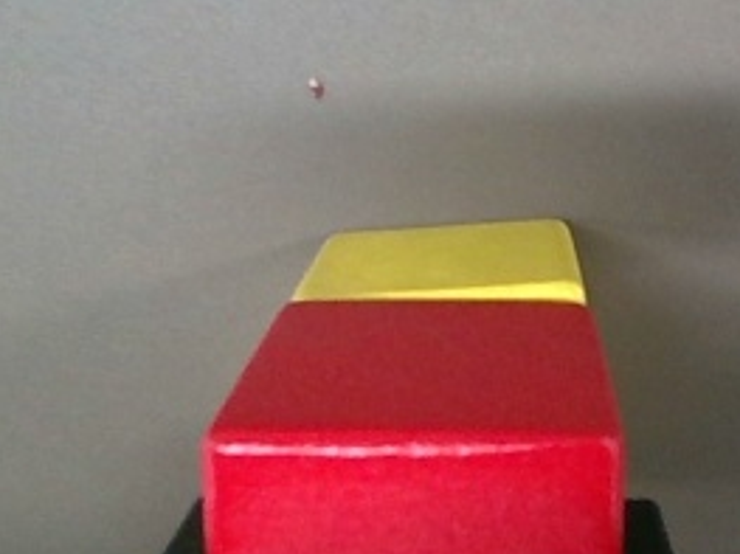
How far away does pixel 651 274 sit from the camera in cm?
21.9

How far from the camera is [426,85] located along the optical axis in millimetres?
213

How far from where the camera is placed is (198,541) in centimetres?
15.2

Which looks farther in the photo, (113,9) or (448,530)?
(113,9)

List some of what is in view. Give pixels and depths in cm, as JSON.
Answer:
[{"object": "red block", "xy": [409, 541], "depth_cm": 13.4}, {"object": "yellow cube", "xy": [443, 265], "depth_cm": 19.4}]

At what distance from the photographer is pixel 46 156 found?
22.5cm

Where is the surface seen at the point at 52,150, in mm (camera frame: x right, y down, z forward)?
(-63, -26, 225)

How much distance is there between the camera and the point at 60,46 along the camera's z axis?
0.218 metres

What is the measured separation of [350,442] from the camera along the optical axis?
0.433ft

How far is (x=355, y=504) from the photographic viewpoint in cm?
13.3

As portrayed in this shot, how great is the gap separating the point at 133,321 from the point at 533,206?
0.085 metres

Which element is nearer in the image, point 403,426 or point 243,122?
point 403,426

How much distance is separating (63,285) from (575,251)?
0.105 m

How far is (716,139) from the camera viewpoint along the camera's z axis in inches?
8.24

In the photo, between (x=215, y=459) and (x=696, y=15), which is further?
(x=696, y=15)

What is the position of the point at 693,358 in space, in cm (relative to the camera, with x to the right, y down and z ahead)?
(6.7, 1.7, 22.3)

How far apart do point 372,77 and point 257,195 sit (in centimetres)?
3.4

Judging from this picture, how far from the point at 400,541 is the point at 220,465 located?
23 millimetres
